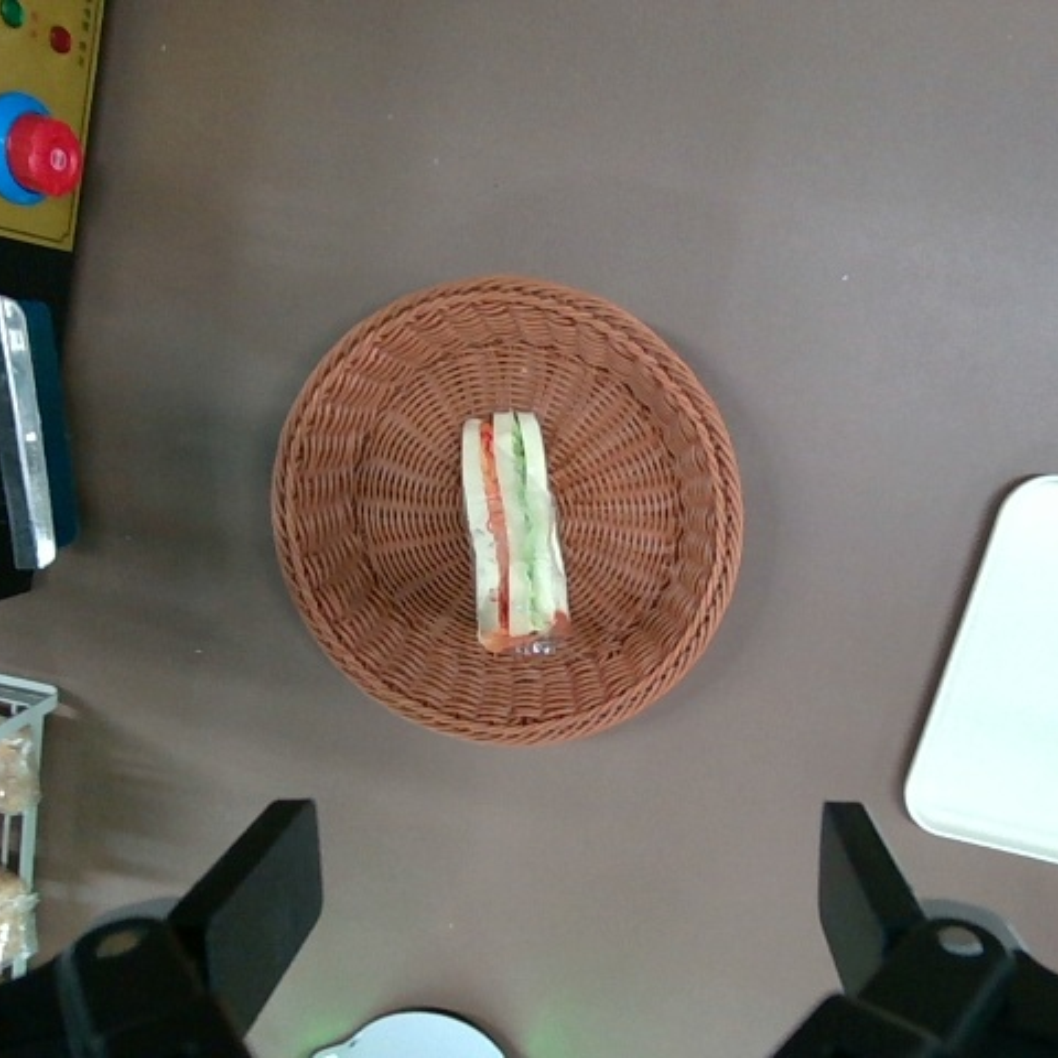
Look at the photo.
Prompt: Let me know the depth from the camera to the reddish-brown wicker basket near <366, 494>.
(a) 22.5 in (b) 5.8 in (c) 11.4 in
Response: (a)

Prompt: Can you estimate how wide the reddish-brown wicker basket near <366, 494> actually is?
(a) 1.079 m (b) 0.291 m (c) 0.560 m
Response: (b)

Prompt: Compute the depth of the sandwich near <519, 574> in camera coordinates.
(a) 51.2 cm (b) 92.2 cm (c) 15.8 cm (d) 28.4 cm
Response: (a)

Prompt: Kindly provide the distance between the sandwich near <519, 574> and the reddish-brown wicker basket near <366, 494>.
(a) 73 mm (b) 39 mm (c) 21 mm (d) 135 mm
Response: (d)

